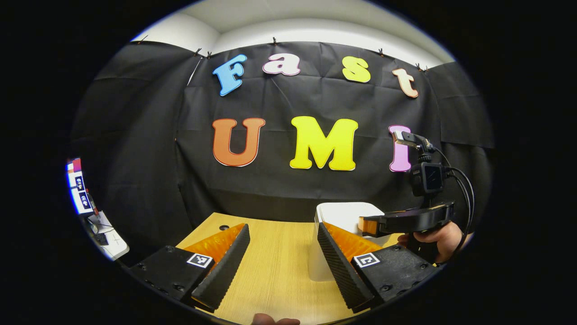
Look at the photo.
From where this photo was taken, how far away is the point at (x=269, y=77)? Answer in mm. about 688mm
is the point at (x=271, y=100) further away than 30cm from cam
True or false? true
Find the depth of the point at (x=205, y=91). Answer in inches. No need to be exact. about 28in
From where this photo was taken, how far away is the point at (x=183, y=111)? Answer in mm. about 690mm
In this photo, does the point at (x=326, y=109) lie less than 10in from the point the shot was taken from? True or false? false
